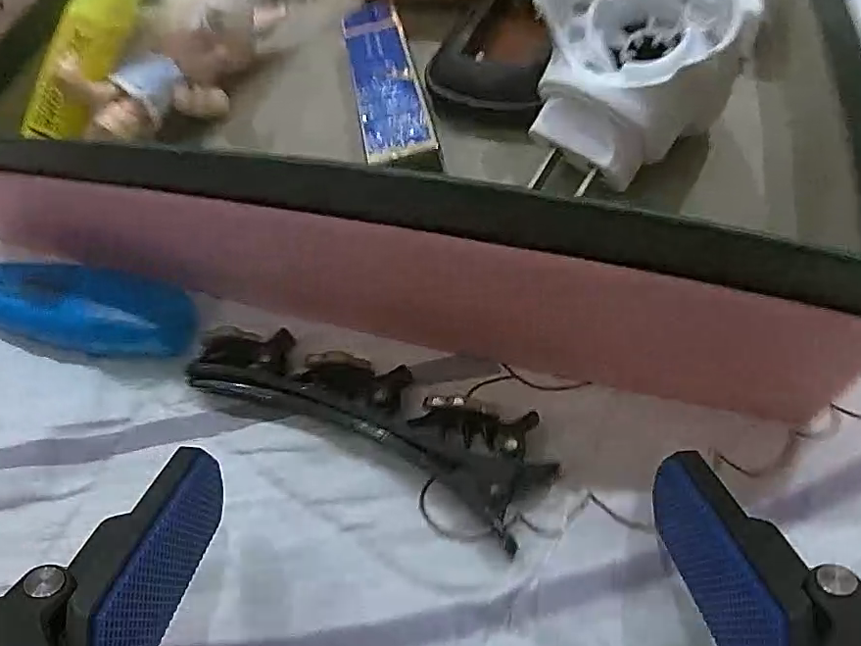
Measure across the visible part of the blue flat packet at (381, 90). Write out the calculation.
Actual span ≈ 1.9 cm
Endpoints: (353, 97), (418, 82)
Apparent span = sqrt((418 - 353)^2 + (97 - 82)^2) = 67 px
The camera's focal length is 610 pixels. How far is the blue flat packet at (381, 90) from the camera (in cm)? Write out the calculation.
Distance = focal length * actual span / apparent span = 610 * 1.9 / 67 = 17.3 cm
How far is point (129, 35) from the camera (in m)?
0.178
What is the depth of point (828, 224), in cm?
11.5
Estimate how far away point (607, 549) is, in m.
0.114
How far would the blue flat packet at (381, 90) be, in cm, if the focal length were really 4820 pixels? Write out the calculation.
Distance = focal length * actual span / apparent span = 4820 * 1.9 / 67 = 136.7 cm
